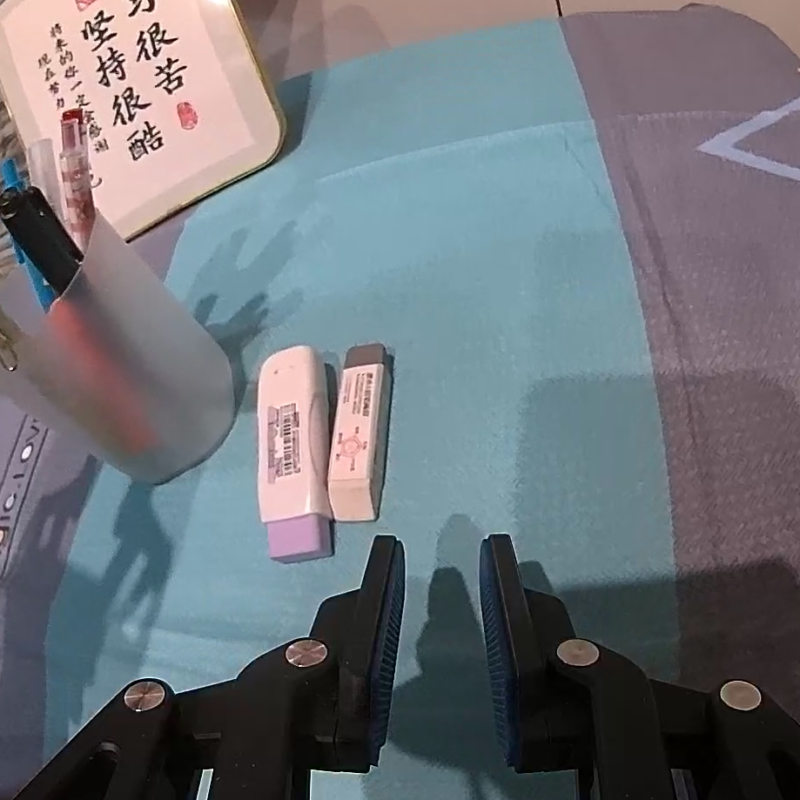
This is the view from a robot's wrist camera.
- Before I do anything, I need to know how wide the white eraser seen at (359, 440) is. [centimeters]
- 1.9 cm
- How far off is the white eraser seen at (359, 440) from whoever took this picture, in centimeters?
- 17.7 cm
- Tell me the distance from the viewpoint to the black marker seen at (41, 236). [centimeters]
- 11.4 cm
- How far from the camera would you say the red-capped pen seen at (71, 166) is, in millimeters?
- 133 mm
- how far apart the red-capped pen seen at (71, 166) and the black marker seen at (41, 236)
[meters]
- 0.038 m
